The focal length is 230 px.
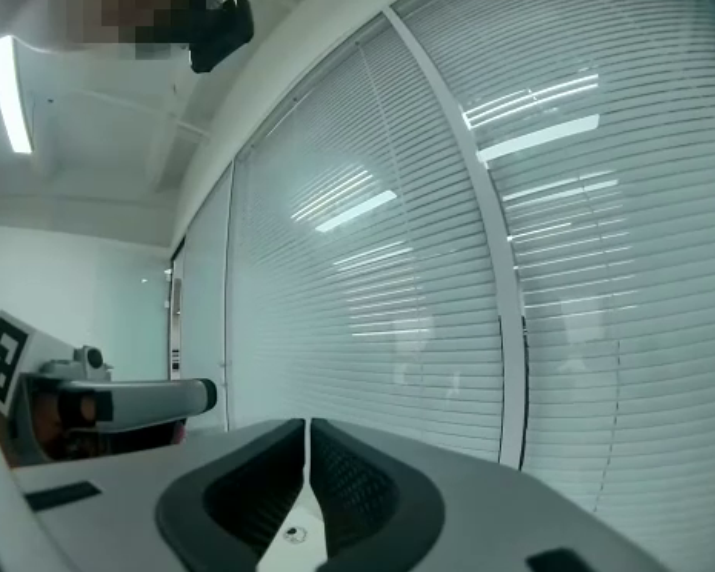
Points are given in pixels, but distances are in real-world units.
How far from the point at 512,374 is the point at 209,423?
4.631 feet

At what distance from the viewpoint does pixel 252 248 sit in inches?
35.02

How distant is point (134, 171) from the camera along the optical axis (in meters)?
2.025

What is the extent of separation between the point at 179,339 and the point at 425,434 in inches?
110.98

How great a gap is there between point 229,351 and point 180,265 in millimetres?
1934

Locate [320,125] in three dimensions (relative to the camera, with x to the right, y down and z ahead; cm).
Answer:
(-11.1, -57.0, 74.0)

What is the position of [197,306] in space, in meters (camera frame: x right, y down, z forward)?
(-1.023, 0.116, 1.271)

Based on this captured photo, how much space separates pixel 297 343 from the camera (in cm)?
65.6

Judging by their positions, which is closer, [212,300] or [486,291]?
[486,291]

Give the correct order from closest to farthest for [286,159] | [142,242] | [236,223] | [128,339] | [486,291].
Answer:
[486,291]
[286,159]
[236,223]
[128,339]
[142,242]

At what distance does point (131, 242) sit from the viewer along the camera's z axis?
194.0cm

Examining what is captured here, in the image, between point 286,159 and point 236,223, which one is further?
point 236,223

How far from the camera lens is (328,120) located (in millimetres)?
716

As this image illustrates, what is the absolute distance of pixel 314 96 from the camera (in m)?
0.795

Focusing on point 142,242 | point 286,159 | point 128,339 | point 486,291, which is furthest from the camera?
point 142,242

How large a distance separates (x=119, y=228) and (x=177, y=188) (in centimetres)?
97.9

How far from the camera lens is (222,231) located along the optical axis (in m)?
1.123

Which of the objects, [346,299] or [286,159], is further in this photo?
[286,159]

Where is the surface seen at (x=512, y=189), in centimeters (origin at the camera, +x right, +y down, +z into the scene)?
(26.9, -16.7, 36.6)

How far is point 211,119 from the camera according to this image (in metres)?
1.827

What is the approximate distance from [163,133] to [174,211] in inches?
43.50

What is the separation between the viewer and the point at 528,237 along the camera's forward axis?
34.5 cm

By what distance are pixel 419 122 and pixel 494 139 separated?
7.54 inches
